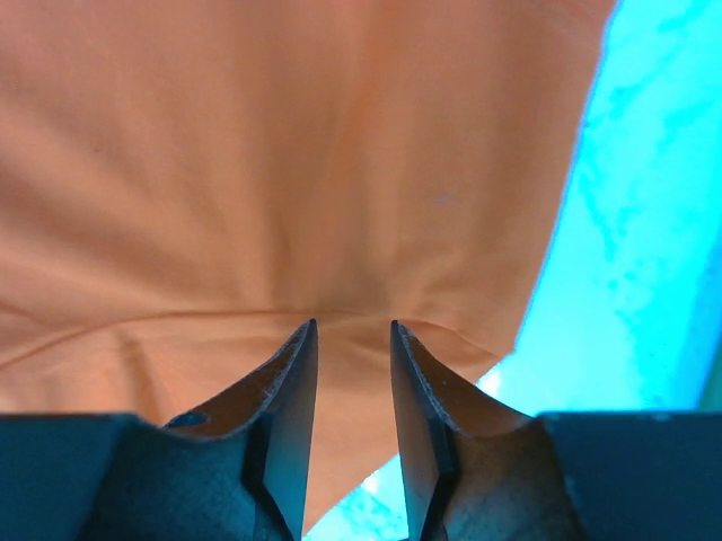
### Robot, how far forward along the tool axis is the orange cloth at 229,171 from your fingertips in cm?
3.1 cm

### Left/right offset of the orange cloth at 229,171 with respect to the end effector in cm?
3.8 cm to the left

